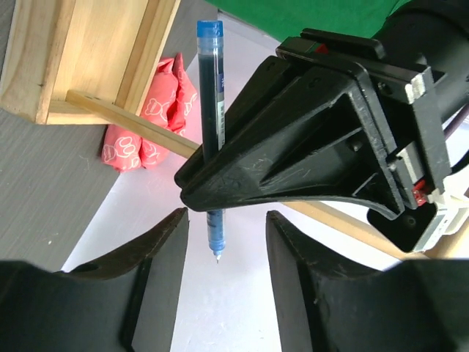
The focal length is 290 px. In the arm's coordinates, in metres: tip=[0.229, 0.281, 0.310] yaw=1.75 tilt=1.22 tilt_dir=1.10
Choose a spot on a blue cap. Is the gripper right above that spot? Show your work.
Blue cap: at (207, 28)
Going straight down, the gripper lands at: (225, 213)
Gap right in the image ≈ 0.056 m (as if seen from straight overhead; perspective puts the point's pixel left of the landing spot)
Gap up in the image ≈ 0.058 m
Image right, in the arm's axes = (cos(yaw), sin(yaw)) = (cos(1.75), sin(1.75)) = (-0.178, 0.984)
Image up, in the arm's axes = (-sin(yaw), cos(yaw)) = (-0.984, -0.178)
Move = gap right × image right + gap up × image up = 0.056 × (-0.178, 0.984) + 0.058 × (-0.984, -0.178) = (-0.067, 0.045) m
New position = tip + move = (0.229, 0.281) + (-0.067, 0.045) = (0.162, 0.326) m
Distance to move = √((-0.067)² + 0.045²) = 0.081 m
Lined up (within 0.02 m)? 0.081 ≥ 0.02, so no
